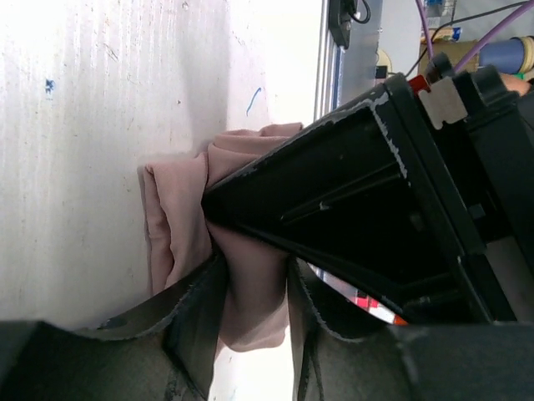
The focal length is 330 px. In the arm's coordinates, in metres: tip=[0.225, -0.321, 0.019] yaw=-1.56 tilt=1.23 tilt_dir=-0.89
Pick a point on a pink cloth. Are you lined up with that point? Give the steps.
Pink cloth: at (254, 317)
Going straight down, the gripper lands at: (219, 250)
Error right in the picture ≈ -0.015 m, after correcting for the viewing angle (in raw pixels, the point is right of the landing spot)
Error up in the picture ≈ -0.020 m
Picture right, in the arm's axes = (cos(yaw), sin(yaw)) = (cos(-1.56), sin(-1.56)) = (0.011, -1.000)
Picture up, in the arm's axes = (-sin(yaw), cos(yaw)) = (1.000, 0.011)
Move = error right × picture right + error up × picture up = -0.015 × (0.011, -1.000) + (-0.020) × (1.000, 0.011) = (-0.020, 0.015) m
Goal = tip + move = (0.225, -0.321) + (-0.020, 0.015) = (0.205, -0.306) m
Length of the move = √((-0.020)² + 0.015²) = 0.025 m
Lined up (within 0.02 m)? 0.025 ≥ 0.02, so no
